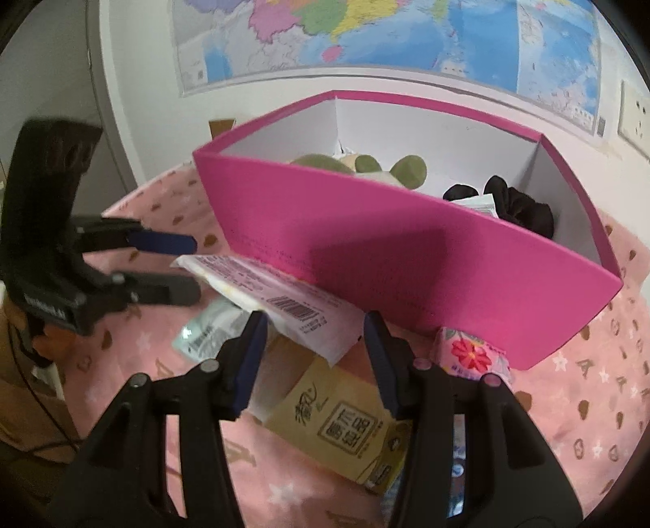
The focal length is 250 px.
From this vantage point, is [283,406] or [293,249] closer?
[283,406]

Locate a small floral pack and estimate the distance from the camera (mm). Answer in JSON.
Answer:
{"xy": [466, 353], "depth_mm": 110}

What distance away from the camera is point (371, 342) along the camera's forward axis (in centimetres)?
9.9

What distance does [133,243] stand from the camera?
162mm

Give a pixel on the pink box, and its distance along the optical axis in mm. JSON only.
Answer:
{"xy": [406, 252], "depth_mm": 118}

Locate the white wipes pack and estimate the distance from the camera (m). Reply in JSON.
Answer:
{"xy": [280, 300], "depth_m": 0.155}

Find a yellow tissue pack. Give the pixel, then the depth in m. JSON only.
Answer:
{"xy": [345, 426], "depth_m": 0.100}

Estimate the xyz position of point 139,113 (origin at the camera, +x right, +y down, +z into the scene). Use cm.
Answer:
(-77.5, -62.1, 76.8)

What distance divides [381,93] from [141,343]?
380mm

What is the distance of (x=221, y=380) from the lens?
0.231 ft

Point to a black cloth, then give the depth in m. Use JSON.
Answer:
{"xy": [519, 207], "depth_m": 0.173}

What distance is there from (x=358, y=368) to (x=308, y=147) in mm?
264

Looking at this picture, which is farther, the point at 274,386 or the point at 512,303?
the point at 274,386

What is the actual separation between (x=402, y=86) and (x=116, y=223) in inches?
14.87

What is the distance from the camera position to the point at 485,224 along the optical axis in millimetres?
84

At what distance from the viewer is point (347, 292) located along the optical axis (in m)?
0.171

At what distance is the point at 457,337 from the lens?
124 mm

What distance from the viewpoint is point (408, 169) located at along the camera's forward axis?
0.182 m

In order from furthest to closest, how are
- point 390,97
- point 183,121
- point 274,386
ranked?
point 183,121 → point 390,97 → point 274,386

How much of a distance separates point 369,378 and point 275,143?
0.776 ft

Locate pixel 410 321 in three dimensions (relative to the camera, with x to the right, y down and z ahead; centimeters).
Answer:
(6.4, 4.5, 15.4)

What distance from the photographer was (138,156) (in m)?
1.033
